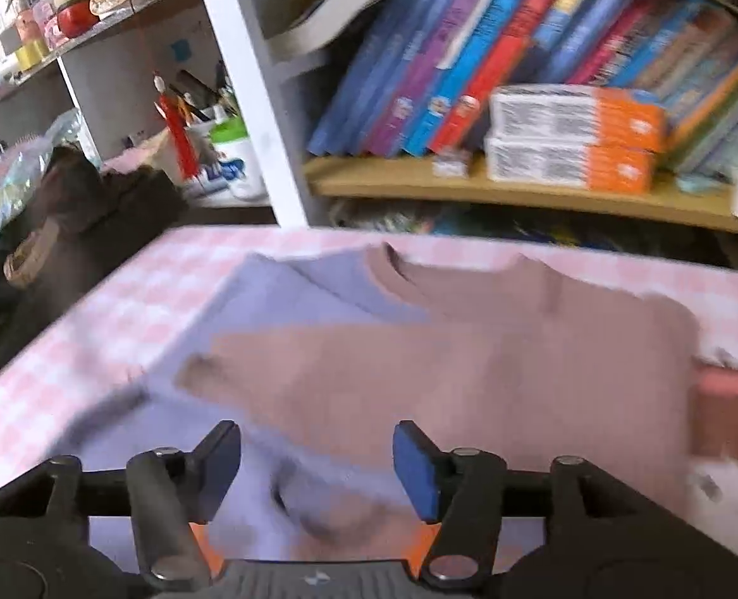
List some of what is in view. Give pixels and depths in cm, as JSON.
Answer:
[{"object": "sweater", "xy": [520, 379], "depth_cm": 26.5}]

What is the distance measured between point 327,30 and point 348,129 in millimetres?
127

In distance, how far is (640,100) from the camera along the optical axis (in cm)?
31.4

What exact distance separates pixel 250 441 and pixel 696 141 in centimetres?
44.0

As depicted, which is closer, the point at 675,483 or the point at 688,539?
the point at 688,539

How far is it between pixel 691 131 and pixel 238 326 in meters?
0.428

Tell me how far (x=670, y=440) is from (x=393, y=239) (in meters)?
0.293

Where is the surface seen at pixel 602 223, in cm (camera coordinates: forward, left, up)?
(40.3, -22.1, 7.3)

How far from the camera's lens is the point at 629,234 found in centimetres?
38.7

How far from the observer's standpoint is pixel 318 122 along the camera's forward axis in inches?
20.29

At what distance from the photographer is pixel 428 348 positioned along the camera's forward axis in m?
0.296

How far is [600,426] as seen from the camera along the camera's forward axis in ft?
0.738

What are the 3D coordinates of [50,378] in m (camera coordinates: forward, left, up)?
(0.355, 0.288, -0.071)

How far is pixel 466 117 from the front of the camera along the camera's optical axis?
1.423ft

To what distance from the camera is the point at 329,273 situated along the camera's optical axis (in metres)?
0.387

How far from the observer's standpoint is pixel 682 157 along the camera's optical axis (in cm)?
35.1

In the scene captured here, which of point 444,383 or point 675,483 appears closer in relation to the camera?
point 675,483

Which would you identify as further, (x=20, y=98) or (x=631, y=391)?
(x=20, y=98)
